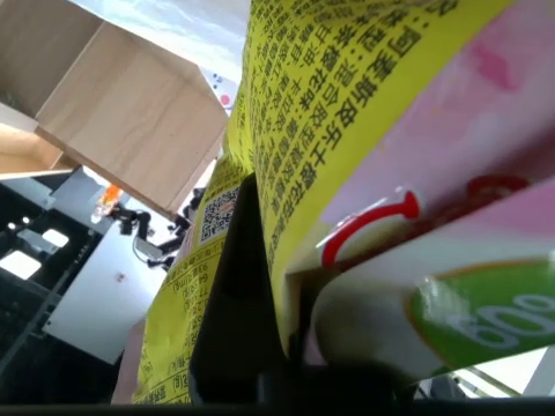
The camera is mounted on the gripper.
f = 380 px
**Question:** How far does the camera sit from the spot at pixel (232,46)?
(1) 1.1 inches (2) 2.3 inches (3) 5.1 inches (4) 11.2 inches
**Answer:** 4

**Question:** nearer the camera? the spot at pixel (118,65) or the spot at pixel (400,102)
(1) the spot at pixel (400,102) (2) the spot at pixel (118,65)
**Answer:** 1

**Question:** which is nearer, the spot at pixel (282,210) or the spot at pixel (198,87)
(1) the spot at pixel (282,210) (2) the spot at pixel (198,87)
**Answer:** 1

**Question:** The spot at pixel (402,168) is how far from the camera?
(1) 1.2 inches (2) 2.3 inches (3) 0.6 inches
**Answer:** 2

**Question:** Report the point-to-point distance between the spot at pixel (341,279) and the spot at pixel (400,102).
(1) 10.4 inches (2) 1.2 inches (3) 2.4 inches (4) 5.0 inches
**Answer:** 2

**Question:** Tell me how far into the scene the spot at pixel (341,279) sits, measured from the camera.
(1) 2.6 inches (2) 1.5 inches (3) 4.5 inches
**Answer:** 1

